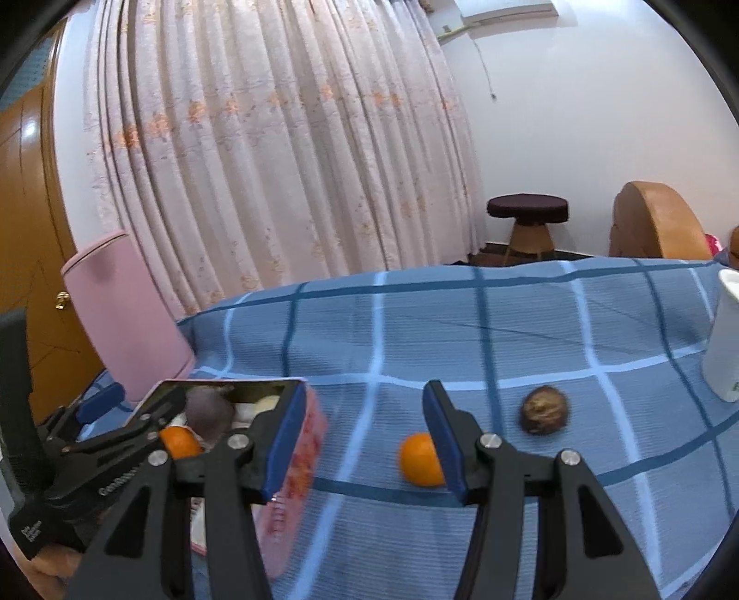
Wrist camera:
* **the blue checked bench at x=531, y=323 depth value (inches):** 9
* **the brown wrinkled fruit at x=545, y=410 z-depth (inches):** 6
* **the small orange at x=418, y=459 camera depth (inches):** 6
